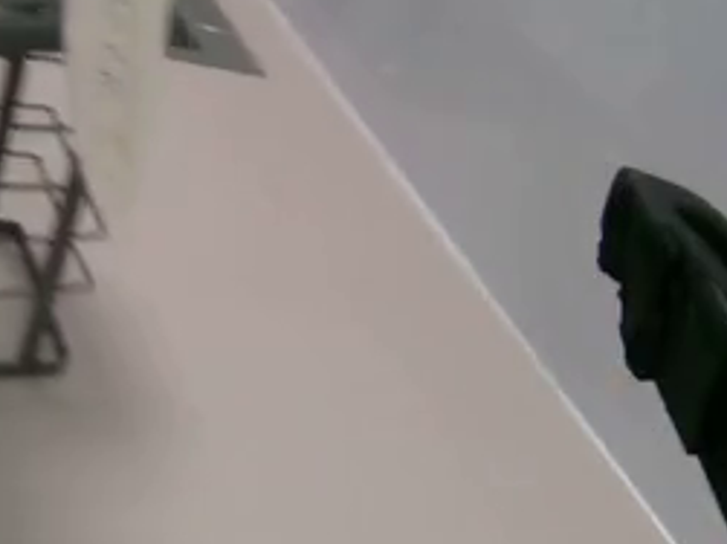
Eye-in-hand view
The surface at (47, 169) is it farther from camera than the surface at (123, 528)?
Yep.
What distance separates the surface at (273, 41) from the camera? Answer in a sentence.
The surface at (273, 41) is at a depth of 92.5 cm.
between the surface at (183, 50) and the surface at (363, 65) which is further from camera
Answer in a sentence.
Comparing the surface at (183, 50) with the surface at (363, 65), the object at greater depth is the surface at (363, 65).
